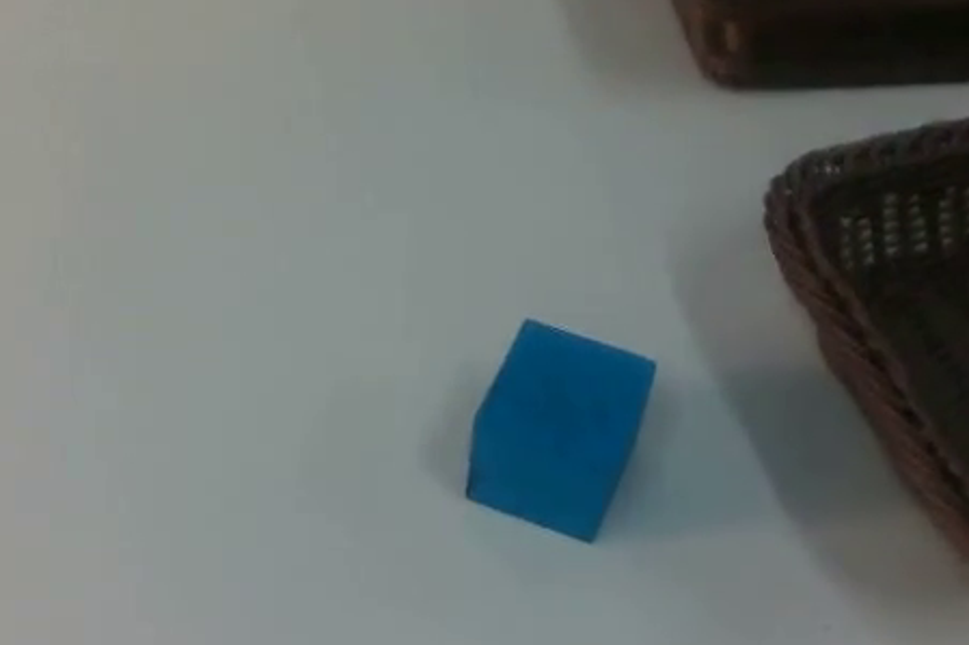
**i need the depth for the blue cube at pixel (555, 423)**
That's 43.1 cm.

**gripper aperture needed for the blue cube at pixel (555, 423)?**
Somewhere near 5.1 cm.

